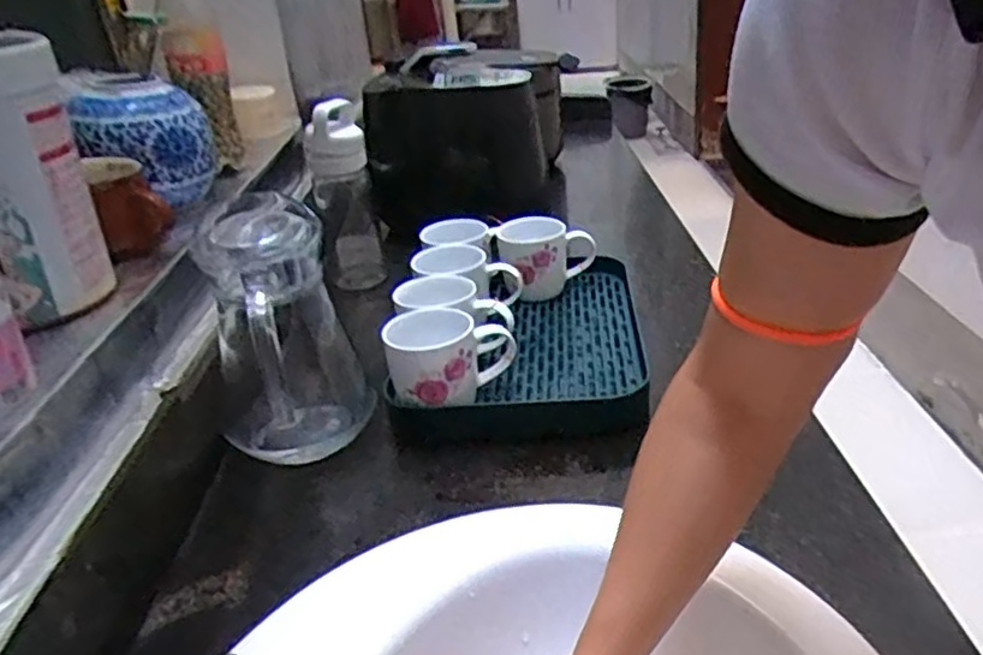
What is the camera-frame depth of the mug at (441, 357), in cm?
67.9
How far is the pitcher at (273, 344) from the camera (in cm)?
62.7
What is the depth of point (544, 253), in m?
0.83
